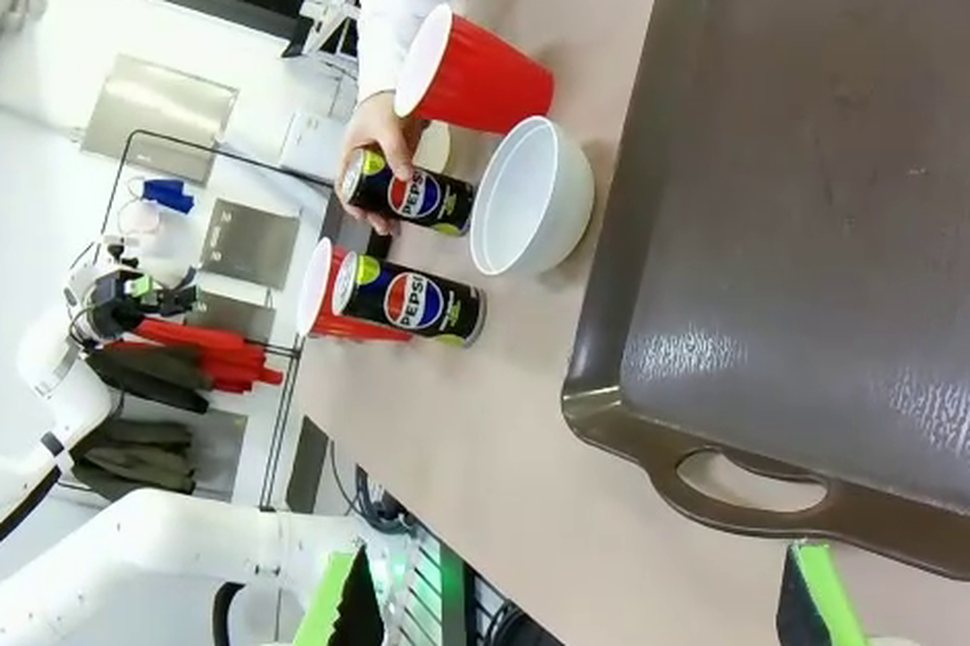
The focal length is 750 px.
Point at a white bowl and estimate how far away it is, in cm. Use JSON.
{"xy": [527, 180], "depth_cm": 53.5}
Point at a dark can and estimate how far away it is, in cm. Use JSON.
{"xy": [376, 292], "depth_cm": 56.1}
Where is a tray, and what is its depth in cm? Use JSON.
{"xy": [838, 298], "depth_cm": 31.0}
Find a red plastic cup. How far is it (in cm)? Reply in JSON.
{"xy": [463, 77], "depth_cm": 54.5}
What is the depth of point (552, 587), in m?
0.449
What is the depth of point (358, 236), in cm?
99.9
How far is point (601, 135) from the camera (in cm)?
51.3
